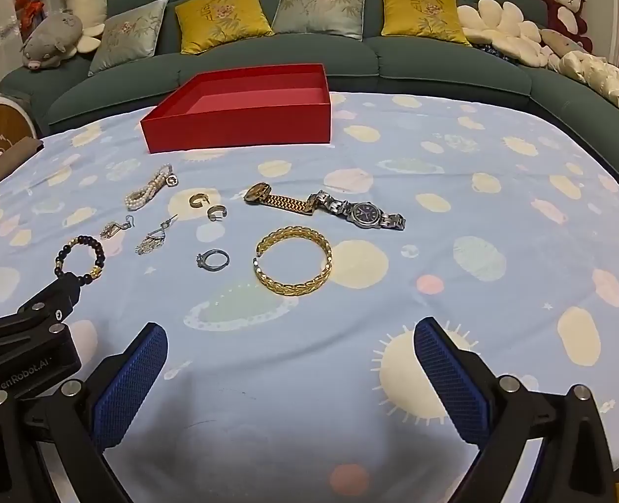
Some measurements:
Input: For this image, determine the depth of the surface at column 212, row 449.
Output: ~12.7 centimetres
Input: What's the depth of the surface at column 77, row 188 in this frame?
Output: ~30.5 centimetres
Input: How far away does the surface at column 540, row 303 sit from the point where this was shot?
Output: ~17.8 centimetres
